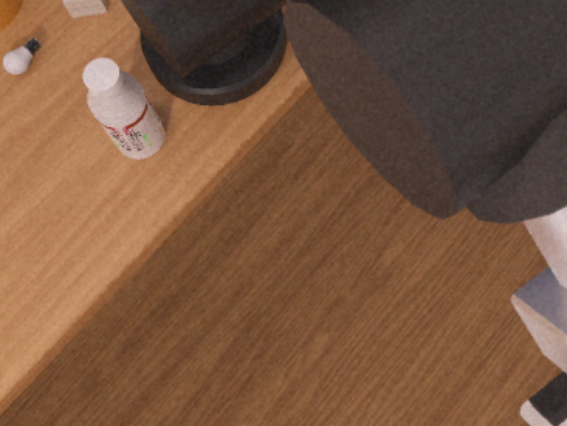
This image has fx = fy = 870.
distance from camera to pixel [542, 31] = 0.302 m
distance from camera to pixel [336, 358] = 1.632 m
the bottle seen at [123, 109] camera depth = 0.739 m
